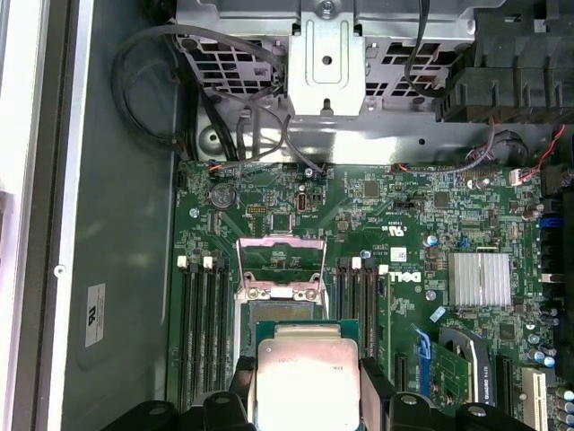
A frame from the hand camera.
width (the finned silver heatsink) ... 0.05 m
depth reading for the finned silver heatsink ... 0.28 m
